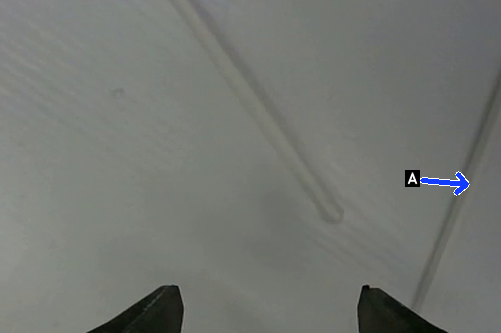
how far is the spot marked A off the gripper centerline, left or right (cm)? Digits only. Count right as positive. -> 8.8
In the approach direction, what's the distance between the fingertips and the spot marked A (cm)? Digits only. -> 7.3
